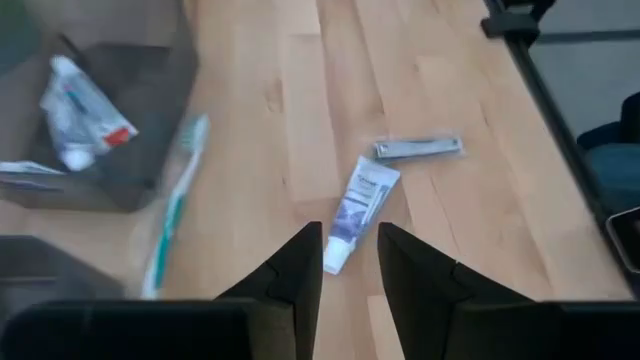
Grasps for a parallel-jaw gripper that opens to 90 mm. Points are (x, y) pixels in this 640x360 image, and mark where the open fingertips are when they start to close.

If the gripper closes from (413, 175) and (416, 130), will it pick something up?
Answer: Yes

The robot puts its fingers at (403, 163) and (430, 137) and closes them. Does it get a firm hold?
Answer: No

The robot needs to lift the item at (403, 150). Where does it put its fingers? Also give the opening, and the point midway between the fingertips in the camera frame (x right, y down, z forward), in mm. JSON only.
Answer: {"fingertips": [[410, 132], [424, 169]], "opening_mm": 37, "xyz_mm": [81, -28, 279]}

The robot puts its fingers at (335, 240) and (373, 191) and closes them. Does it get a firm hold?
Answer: No

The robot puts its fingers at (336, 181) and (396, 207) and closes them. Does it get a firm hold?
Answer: Yes

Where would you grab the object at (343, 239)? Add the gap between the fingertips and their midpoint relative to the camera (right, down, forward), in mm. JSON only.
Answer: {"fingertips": [[326, 198], [384, 232]], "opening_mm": 51, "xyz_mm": [25, 24, 251]}

